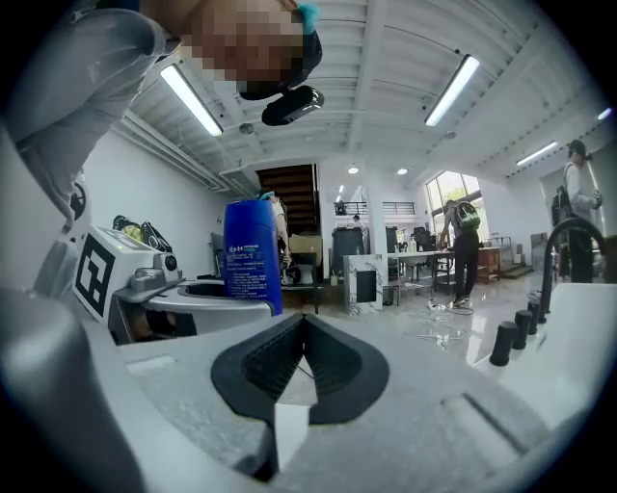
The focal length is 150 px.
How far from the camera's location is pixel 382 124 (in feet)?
6.04

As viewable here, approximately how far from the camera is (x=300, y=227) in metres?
4.21

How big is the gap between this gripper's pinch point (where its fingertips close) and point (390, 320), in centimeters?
192.1

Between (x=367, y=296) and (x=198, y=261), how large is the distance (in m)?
3.38

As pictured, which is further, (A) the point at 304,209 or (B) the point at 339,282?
(A) the point at 304,209

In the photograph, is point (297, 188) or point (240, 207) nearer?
point (240, 207)

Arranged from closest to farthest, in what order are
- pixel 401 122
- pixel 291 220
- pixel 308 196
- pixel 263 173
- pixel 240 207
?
pixel 240 207 < pixel 401 122 < pixel 263 173 < pixel 308 196 < pixel 291 220

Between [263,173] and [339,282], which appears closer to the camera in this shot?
[339,282]

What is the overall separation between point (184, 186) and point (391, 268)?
4354mm

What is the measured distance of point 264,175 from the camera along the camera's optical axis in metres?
3.15

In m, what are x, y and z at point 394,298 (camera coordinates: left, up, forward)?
(-1.514, -0.942, 2.176)

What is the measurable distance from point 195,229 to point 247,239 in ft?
11.61

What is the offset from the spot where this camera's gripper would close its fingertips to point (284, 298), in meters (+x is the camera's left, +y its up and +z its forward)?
(0.330, -0.842, 2.116)

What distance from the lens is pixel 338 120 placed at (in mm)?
1880

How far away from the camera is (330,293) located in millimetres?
2311

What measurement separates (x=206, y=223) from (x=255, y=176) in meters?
1.64

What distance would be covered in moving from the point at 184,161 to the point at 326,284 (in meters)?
3.36

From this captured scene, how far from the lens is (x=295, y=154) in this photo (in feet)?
8.20

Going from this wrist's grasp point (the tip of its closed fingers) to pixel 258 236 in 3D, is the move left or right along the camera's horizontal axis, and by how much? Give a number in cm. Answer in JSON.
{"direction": "left", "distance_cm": 3.6}

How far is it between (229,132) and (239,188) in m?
1.64

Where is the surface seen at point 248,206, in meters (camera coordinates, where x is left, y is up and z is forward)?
(0.054, 0.034, 0.129)

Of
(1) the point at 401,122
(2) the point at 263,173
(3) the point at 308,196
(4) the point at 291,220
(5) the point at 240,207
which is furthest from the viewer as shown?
(4) the point at 291,220

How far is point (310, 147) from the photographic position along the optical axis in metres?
2.48

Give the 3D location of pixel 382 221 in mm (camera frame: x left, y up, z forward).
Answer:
(-1270, 352, 2253)

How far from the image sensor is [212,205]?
129.17 inches

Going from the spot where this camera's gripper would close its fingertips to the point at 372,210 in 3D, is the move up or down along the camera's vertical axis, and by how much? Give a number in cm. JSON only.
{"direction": "up", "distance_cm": 60.1}

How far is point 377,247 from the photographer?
2.22 metres
